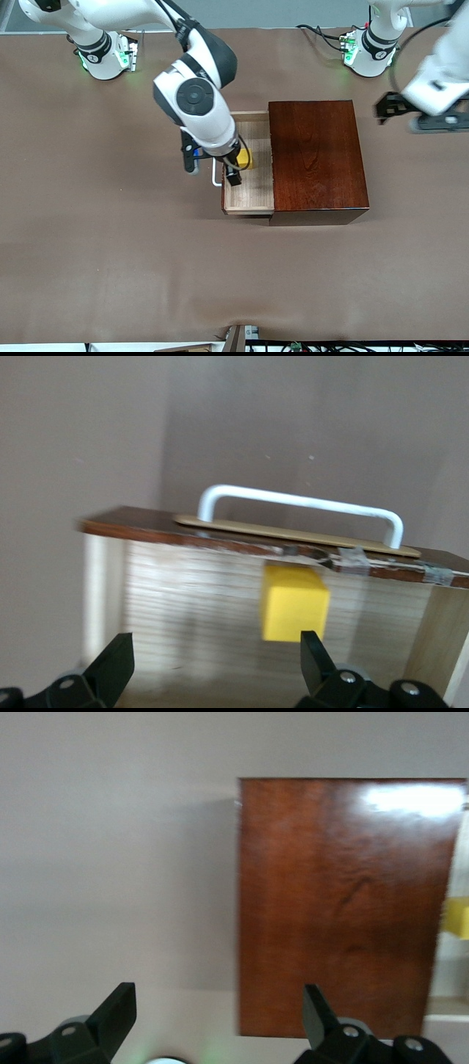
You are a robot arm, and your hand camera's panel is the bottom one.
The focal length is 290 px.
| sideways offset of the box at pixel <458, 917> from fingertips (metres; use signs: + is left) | -0.333 |
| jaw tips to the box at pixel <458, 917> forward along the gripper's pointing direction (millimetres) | 247 |
